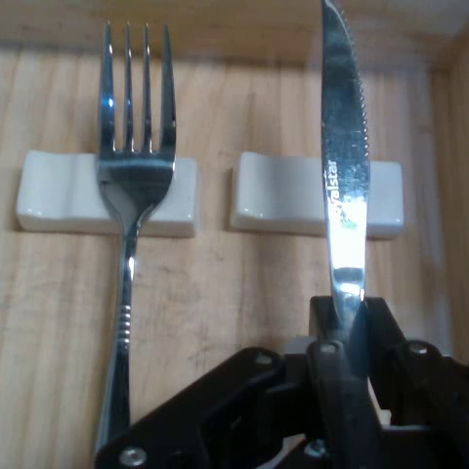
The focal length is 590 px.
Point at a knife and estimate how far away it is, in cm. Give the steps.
Location: (342, 187)
Edge pixels: (323, 170), (369, 168)
Span in the image = √((369 − 323)² + (170 − 168)²) = 46 px
Real span ≈ 1.4 cm
Depth = focal length × real span ÷ span in the image = 590 × 1.4 ÷ 46 = 18.0 cm
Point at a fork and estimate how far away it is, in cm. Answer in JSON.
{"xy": [132, 195], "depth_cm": 24.0}
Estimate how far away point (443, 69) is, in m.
0.293
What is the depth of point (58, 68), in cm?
28.7
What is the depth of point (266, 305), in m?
0.255
